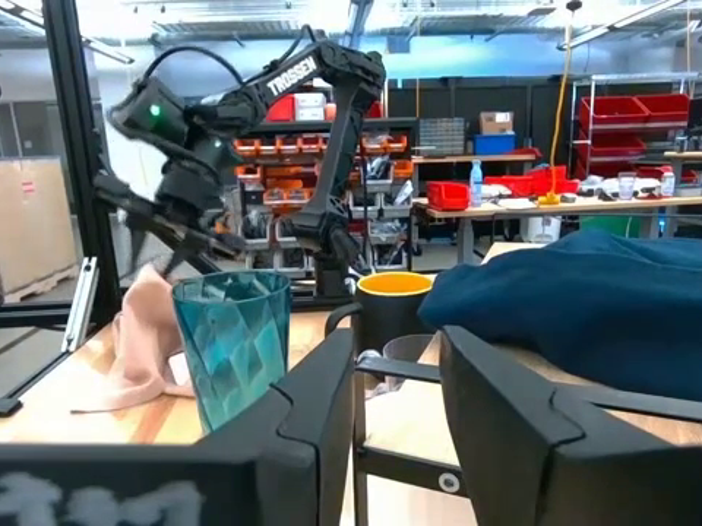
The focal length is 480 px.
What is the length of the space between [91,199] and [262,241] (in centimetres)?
167.9

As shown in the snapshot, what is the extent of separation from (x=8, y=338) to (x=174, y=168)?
341.2 cm

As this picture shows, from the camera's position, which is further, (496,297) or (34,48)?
(34,48)

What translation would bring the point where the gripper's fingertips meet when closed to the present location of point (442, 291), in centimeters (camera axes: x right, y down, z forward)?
(4.1, -0.3, 16.0)

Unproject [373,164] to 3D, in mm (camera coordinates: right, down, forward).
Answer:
(108, -472, 2272)

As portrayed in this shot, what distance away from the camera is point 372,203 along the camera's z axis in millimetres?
2312

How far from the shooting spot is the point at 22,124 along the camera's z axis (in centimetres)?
449.7

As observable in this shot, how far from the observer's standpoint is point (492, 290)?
0.784 feet

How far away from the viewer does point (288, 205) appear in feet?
7.713

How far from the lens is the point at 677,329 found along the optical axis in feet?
0.644

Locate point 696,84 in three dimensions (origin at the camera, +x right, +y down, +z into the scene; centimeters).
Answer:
(328.0, -170.0, 445.8)

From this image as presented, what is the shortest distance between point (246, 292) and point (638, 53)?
5741mm

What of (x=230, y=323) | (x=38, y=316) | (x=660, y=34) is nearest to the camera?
(x=230, y=323)

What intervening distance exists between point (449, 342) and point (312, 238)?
643 millimetres

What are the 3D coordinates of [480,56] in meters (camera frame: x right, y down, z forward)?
(1.316, -2.106, 4.812)

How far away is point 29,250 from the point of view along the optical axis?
3503 millimetres

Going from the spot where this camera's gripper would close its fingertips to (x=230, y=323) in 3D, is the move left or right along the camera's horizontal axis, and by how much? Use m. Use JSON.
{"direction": "left", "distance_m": 0.094}

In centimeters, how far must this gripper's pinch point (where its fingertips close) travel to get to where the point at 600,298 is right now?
13.8

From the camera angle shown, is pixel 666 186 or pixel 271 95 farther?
pixel 666 186

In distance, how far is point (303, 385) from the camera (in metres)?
0.074

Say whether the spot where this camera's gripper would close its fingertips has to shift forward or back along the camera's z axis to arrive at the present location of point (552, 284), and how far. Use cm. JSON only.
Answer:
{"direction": "forward", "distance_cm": 11.1}

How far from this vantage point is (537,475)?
0.061 meters

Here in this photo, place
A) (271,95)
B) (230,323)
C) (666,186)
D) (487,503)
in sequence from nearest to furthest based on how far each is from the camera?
1. (487,503)
2. (230,323)
3. (271,95)
4. (666,186)

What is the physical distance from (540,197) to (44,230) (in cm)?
356.7

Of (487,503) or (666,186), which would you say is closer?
(487,503)

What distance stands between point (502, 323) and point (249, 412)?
19.3cm

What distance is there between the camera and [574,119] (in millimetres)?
4212
